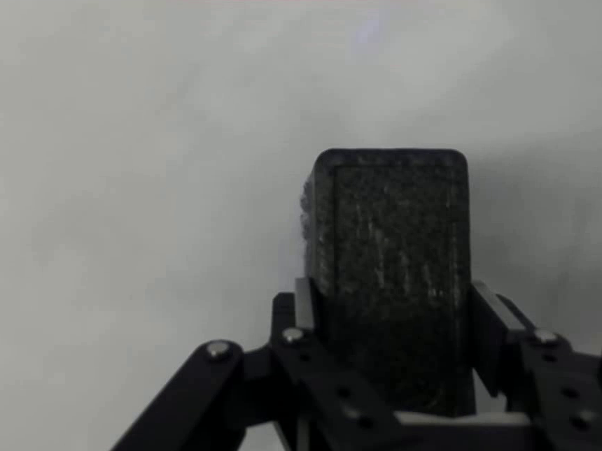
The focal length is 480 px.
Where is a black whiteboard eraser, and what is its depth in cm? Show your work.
Position in the image: (398, 222)
Opposite edges: (314, 283), (469, 280)
Size in the image = sqrt((469 - 314)^2 + (283 - 280)^2) = 155 px
Real size: about 5.1 cm
Distance from the camera = focal length * real size / size in the image = 480 * 5.1 / 155 = 15.8 cm
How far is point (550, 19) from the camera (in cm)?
24.5
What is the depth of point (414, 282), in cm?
15.6
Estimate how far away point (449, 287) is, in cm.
15.6
